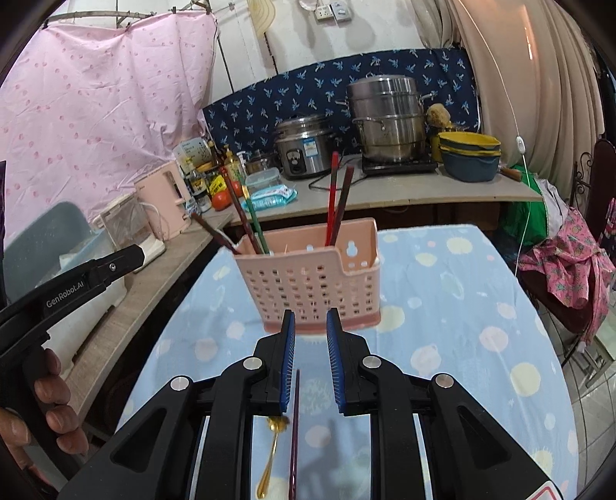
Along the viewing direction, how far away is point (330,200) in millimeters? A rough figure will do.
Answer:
About 295 millimetres from the camera.
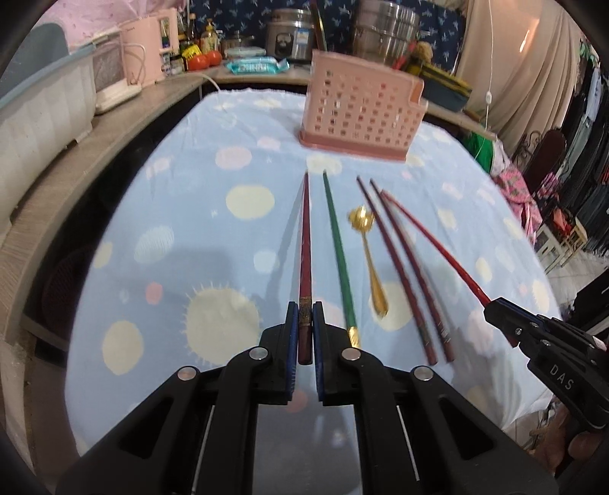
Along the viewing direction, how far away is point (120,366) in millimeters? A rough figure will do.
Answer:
About 125 millimetres from the camera.
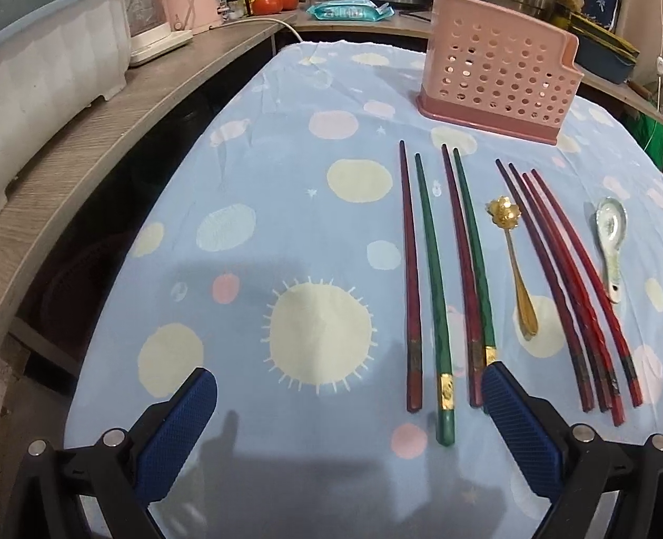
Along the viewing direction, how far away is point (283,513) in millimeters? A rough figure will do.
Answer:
About 126 millimetres from the camera.
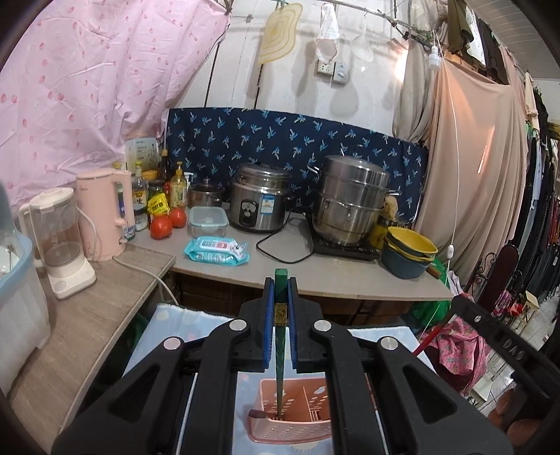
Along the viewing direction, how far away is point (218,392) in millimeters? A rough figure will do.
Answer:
About 44 millimetres from the camera.
